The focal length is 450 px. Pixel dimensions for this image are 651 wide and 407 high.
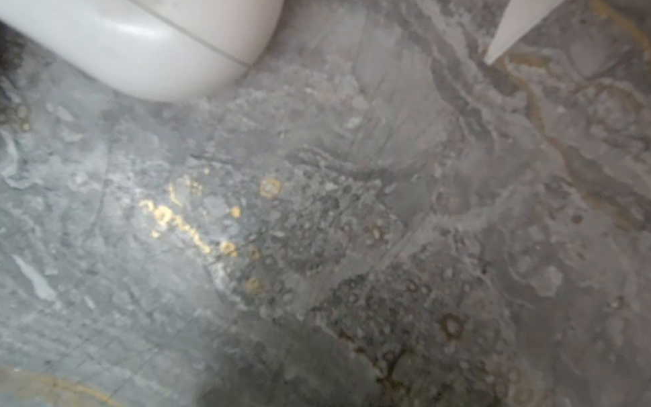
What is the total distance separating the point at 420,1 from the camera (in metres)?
0.081

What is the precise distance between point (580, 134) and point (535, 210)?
16mm

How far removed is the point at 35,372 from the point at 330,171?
3.09 inches

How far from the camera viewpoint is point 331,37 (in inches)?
3.29

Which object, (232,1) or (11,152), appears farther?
(11,152)

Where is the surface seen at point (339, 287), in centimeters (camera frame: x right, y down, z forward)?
(0.3, 1.6, 9.3)

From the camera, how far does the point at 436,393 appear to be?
3.74 inches

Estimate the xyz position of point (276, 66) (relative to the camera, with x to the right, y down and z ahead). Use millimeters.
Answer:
(-9, -25, 86)

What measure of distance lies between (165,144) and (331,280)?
42 millimetres

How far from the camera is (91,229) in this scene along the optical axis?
0.097 metres

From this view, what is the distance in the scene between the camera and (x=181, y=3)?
0.211ft

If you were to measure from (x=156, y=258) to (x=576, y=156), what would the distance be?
86 mm

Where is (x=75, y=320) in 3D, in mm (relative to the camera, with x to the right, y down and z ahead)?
(-54, 23, 101)

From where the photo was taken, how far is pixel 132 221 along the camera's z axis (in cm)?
9.5

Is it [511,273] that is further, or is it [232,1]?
[511,273]

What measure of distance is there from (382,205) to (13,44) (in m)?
0.078

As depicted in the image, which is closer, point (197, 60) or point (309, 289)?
point (197, 60)

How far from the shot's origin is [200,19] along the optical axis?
6.6cm

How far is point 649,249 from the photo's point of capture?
3.33 inches

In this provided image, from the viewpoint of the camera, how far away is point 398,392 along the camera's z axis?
96 mm
